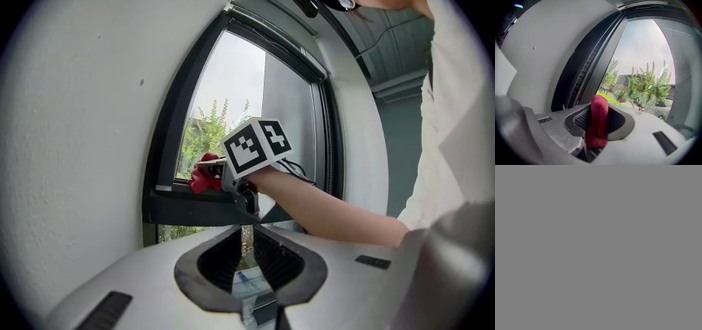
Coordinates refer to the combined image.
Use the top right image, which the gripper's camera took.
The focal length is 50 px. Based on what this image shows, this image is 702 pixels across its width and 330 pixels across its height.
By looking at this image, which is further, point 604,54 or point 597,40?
point 604,54

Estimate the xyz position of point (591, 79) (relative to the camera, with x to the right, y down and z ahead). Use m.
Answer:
(-0.021, -0.010, 0.151)

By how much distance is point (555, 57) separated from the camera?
0.328 ft

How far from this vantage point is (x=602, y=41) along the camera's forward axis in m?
0.14

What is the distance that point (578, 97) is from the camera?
0.14 metres

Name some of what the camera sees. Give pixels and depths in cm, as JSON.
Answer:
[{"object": "cloth", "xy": [598, 121], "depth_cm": 7.4}]

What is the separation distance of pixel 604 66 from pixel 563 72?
132 millimetres

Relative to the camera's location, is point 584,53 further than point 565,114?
Yes

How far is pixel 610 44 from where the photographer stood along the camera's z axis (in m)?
0.16

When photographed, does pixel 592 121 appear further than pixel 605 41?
No

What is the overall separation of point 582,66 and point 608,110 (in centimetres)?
11.5

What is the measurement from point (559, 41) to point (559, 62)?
0.06 metres

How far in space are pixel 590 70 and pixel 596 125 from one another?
13.0cm

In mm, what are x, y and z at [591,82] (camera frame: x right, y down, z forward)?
(-22, 0, 154)

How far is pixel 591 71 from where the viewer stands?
144mm

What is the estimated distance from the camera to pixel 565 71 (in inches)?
5.05

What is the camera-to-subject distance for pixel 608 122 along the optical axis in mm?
73

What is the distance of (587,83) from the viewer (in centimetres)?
14.4
